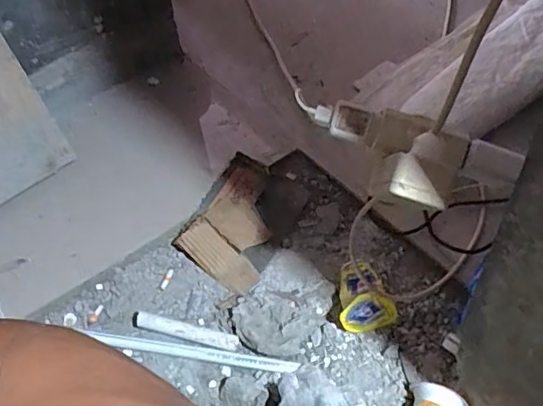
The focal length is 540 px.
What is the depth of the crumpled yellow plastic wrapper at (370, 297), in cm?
73.9
